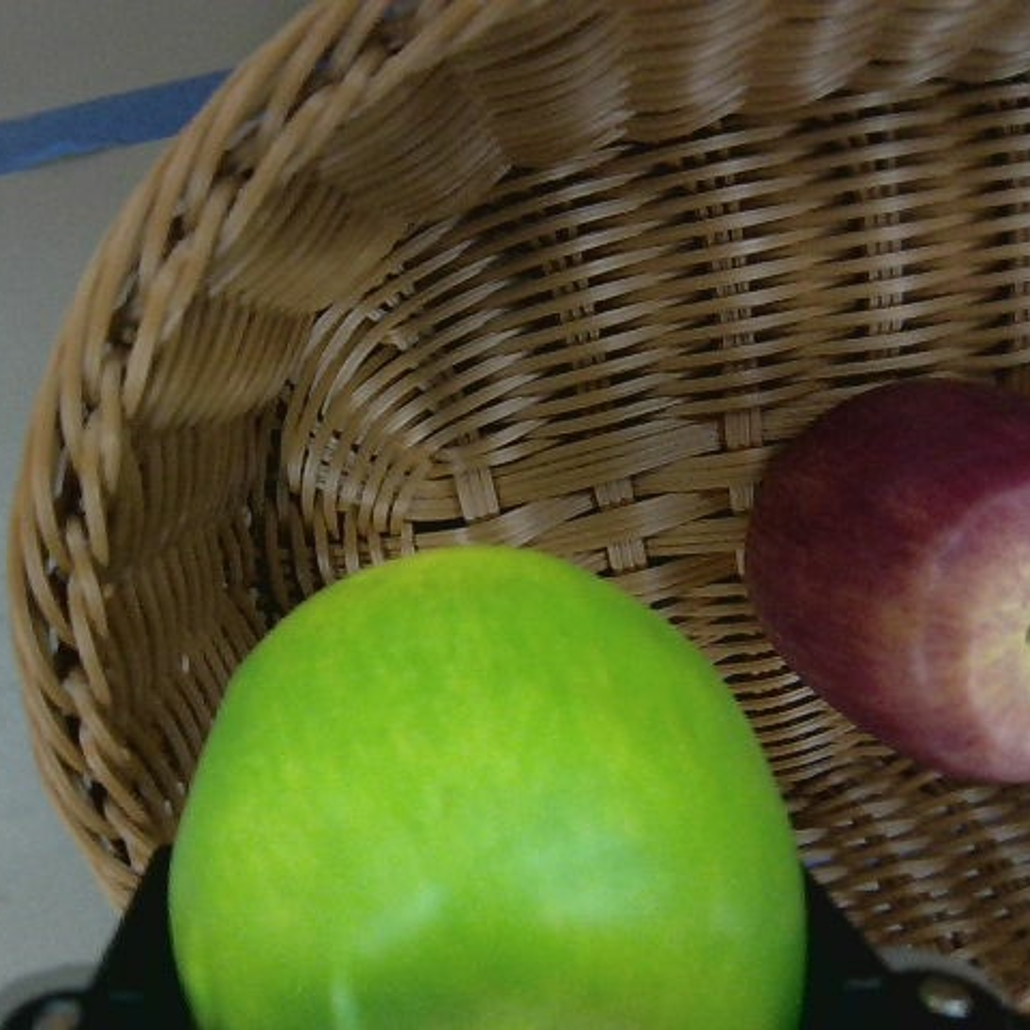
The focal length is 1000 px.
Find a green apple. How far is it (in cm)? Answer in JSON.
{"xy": [486, 803], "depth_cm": 11.7}
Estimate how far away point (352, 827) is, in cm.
11.5
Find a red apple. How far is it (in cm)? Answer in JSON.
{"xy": [910, 524], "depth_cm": 18.7}
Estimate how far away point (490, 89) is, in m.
0.168
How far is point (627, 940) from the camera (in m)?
0.117
